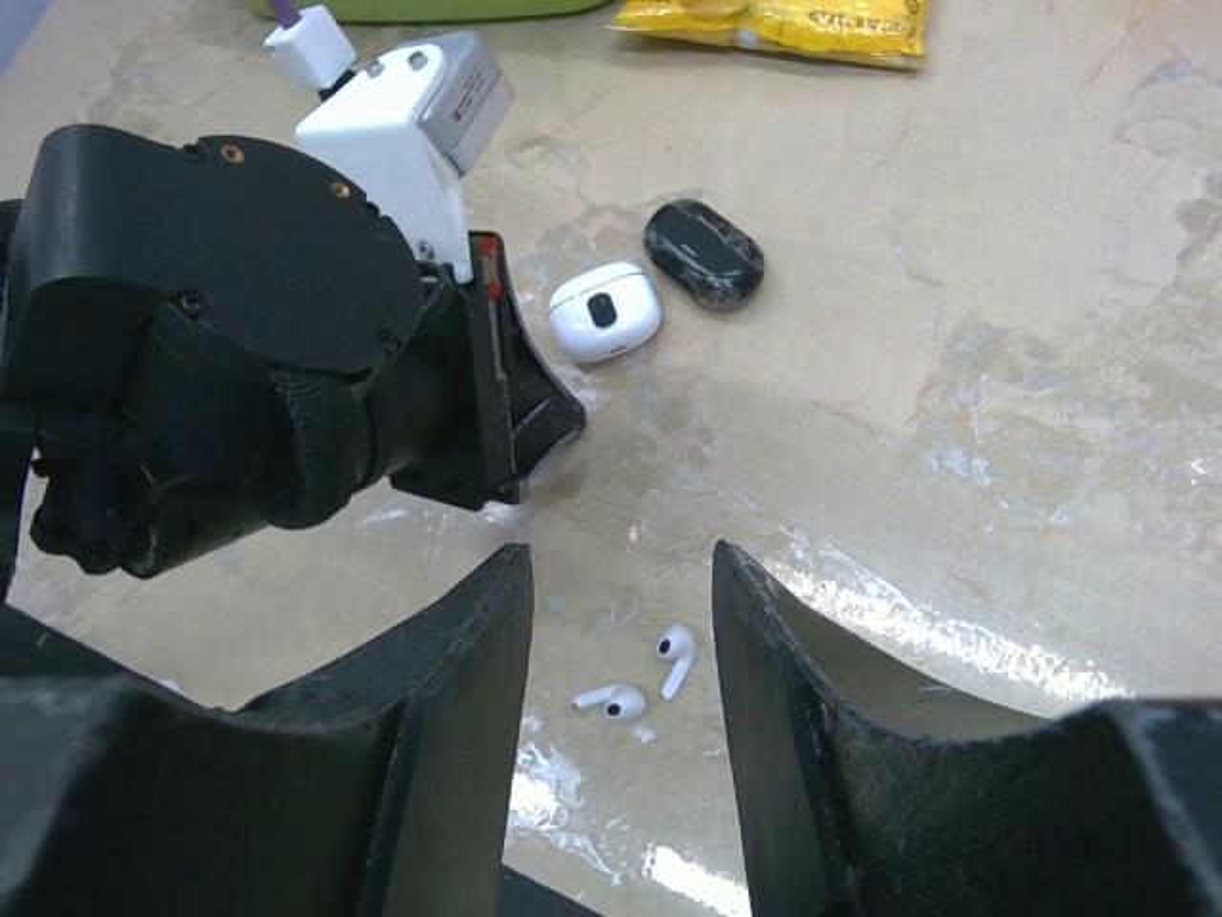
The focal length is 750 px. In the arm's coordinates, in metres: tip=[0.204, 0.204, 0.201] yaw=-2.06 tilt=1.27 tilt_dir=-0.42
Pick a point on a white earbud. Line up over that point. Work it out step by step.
White earbud: at (676, 648)
Spot straight below the gripper: (727, 674)
Offset right in the picture ≈ -0.019 m
Offset up in the picture ≈ 0.010 m
Picture right, in the arm's axes = (cos(yaw), sin(yaw)) = (cos(-2.06), sin(-2.06)) = (-0.470, -0.883)
Picture up, in the arm's axes = (-sin(yaw), cos(yaw)) = (0.883, -0.470)
Move = offset right · picture right + offset up · picture up = -0.019 · (-0.470, -0.883) + 0.010 · (0.883, -0.470) = (0.018, 0.012) m
Target = tip + move = (0.204, 0.204) + (0.018, 0.012) = (0.222, 0.216) m
Distance to move = √(0.018² + 0.012²) = 0.022 m
Lined up to begin with (within 0.02 m)? 0.022 ≥ 0.02, so no
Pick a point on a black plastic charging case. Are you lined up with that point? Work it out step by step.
Black plastic charging case: at (694, 243)
Spot straight below the gripper: (727, 674)
Offset right in the picture ≈ -0.001 m
Offset up in the picture ≈ 0.197 m
Picture right, in the arm's axes = (cos(yaw), sin(yaw)) = (cos(-2.06), sin(-2.06)) = (-0.470, -0.883)
Picture up, in the arm's axes = (-sin(yaw), cos(yaw)) = (0.883, -0.470)
Move = offset right · picture right + offset up · picture up = -0.001 · (-0.470, -0.883) + 0.197 · (0.883, -0.470) = (0.174, -0.092) m
Target = tip + move = (0.204, 0.204) + (0.174, -0.092) = (0.378, 0.112) m
Distance to move = √(0.174² + (-0.092)²) = 0.197 m
Lined up (within 0.02 m)? 0.197 ≥ 0.02, so no
